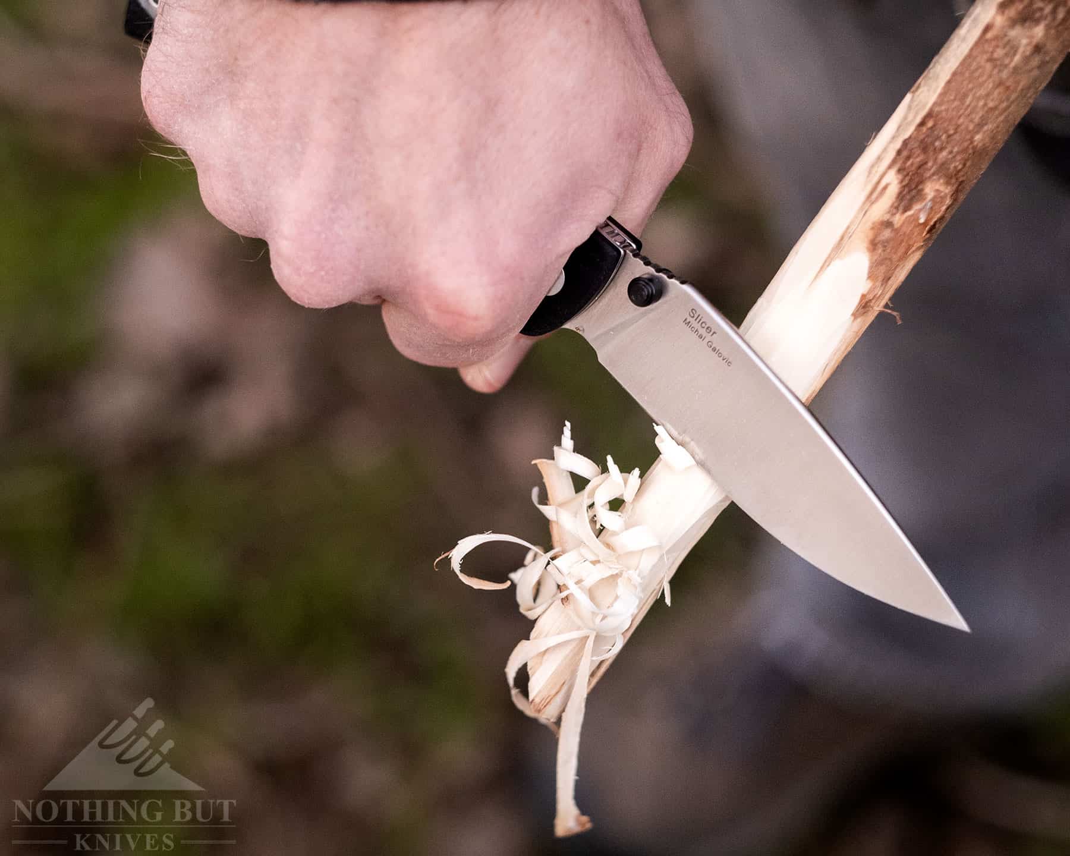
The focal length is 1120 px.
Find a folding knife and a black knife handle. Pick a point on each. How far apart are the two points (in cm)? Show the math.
Folding knife: at (735, 418), depth ~ 20.0 cm
Black knife handle: at (584, 277), depth ~ 20.4 cm
Gap across the image ~ 3.7 cm
Depth gap = 20.4 - 20.0 = 0.4 cm
Total distance = sqrt(gap across the image**2 + depth gap**2) = sqrt(3.7**2 + 0.4**2) = 3.7 cm
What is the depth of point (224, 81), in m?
0.19
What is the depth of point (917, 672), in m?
0.30
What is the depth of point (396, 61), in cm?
17.3
